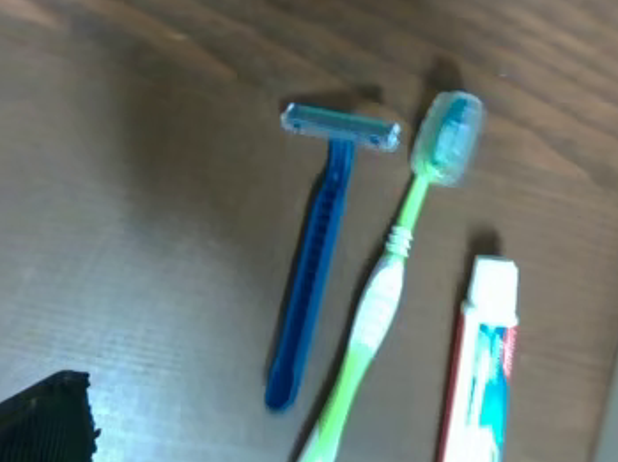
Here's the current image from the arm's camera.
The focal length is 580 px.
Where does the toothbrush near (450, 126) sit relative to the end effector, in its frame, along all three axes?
3.7 cm right, 0.1 cm up, 13.3 cm forward
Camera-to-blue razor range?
21.0 cm
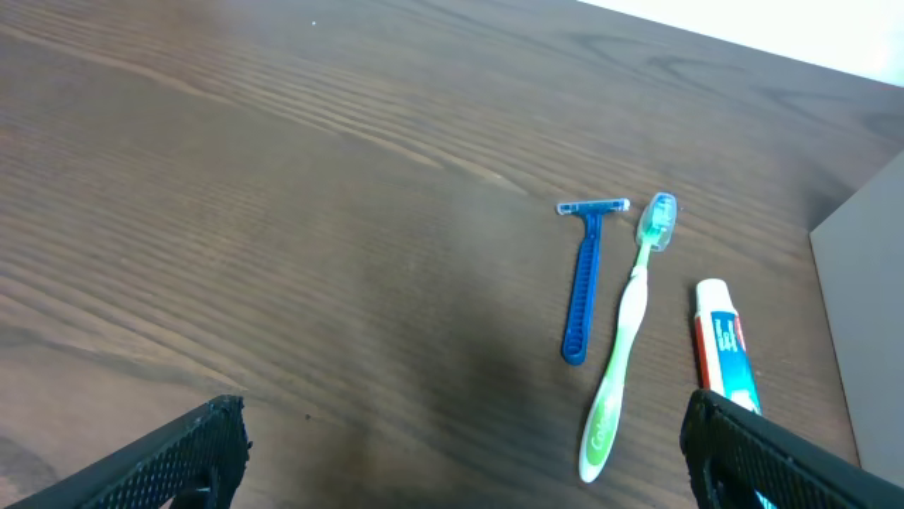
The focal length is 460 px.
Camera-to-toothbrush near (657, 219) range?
28.5 cm
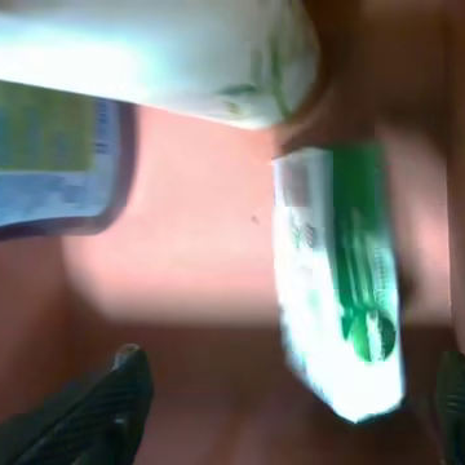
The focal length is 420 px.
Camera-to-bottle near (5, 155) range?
13.0 cm
